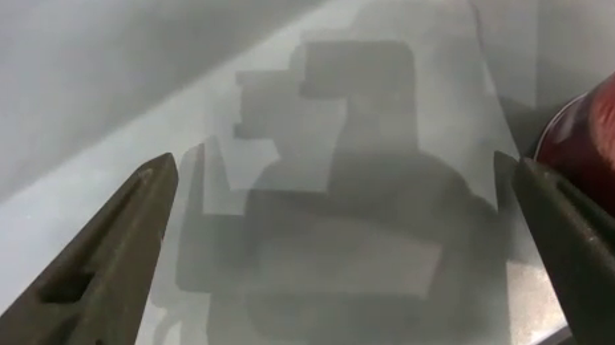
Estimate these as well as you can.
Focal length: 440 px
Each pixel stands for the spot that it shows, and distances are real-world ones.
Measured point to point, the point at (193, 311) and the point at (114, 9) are 5 in apart.
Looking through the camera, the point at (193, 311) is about 5 in away.
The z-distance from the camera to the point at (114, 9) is 7 in.
